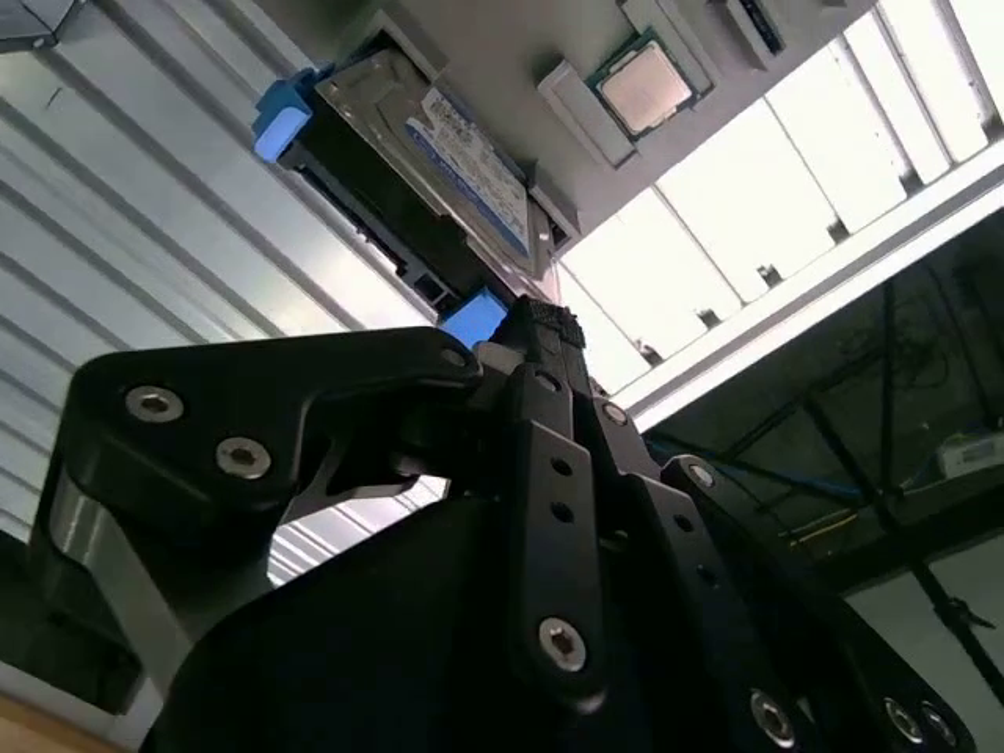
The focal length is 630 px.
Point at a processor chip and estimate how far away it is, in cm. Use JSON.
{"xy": [643, 90], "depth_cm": 28.0}
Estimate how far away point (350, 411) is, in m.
0.096
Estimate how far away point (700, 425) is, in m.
1.389
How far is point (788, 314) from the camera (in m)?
0.358
